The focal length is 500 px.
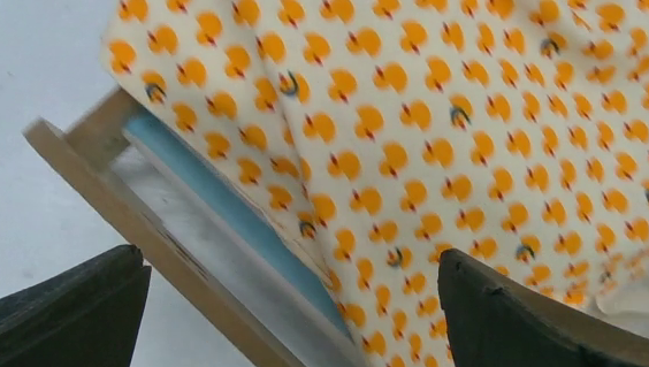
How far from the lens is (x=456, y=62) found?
0.276 metres

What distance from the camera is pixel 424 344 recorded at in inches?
11.34

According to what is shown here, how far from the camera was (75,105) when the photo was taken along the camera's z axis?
1.275ft

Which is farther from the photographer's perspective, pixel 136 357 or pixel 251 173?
pixel 136 357

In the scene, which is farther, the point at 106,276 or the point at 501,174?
the point at 501,174

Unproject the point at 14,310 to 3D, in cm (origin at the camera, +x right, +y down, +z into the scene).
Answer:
(-5.8, 2.4, 9.0)

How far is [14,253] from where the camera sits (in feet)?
1.208

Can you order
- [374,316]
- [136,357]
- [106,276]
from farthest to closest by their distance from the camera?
1. [136,357]
2. [374,316]
3. [106,276]

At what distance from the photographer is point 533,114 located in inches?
11.48

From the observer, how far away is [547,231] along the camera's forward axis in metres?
0.288

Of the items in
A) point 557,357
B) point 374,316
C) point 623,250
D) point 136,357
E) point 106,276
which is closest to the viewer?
point 557,357

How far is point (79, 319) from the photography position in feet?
0.337

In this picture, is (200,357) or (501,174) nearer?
(501,174)

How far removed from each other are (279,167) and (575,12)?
195 millimetres

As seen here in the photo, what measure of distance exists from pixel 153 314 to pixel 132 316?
0.272m

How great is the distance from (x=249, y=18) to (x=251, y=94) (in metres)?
0.038

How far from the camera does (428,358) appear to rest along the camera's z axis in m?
0.289

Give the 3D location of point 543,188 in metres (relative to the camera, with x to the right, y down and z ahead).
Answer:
(0.125, 0.003, 0.288)

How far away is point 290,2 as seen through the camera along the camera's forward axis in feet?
0.850

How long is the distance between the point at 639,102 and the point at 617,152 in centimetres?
3.6

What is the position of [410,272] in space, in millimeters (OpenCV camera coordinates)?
(48, 50, 281)

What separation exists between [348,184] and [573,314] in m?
0.176

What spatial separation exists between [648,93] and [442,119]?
0.145 meters
